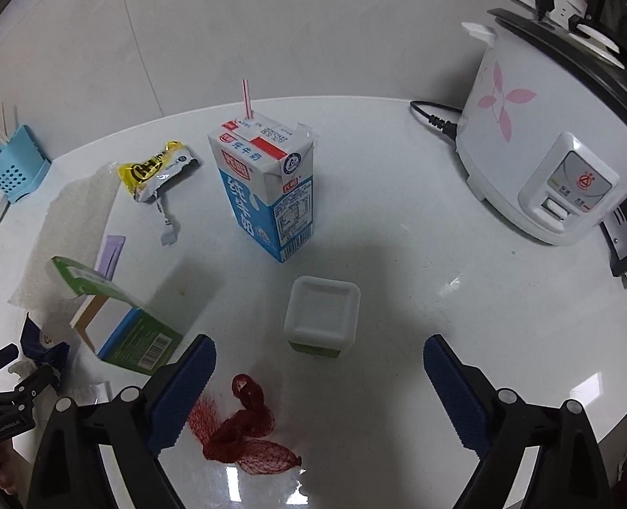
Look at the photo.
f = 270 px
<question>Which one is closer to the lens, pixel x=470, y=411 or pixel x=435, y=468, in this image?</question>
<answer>Pixel x=470, y=411</answer>
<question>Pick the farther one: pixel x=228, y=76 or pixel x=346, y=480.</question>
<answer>Pixel x=228, y=76</answer>
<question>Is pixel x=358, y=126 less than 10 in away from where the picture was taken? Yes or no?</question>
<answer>No</answer>
